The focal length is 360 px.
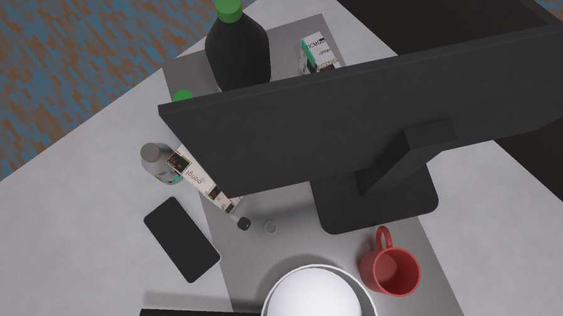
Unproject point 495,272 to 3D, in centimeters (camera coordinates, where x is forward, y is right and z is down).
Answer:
(61.6, 37.0, 19.8)

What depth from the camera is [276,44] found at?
0.756 meters

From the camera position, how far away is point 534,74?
332 mm

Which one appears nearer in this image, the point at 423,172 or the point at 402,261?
the point at 402,261

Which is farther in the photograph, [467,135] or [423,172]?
[423,172]

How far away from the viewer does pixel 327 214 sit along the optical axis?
0.637 meters

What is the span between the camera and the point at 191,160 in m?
0.475

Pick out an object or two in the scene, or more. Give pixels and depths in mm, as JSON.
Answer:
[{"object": "key", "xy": [241, 222], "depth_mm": 642}, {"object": "monitor", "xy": [374, 123], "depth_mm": 361}, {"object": "mug", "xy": [389, 268], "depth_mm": 615}, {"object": "bottle", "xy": [237, 48], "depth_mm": 450}]

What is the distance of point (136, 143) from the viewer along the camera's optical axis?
69.4cm

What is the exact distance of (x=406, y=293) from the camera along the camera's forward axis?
0.512 meters

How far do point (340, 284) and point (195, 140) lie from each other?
422mm

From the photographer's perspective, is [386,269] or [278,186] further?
[386,269]

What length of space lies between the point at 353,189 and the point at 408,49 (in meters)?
0.465

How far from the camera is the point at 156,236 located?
0.631 meters

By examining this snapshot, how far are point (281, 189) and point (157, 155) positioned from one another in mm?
228

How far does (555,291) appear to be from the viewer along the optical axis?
1.986 ft

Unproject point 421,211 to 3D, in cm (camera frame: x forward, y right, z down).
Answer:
(63.7, 25.0, 9.6)

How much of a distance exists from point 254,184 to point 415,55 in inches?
11.35
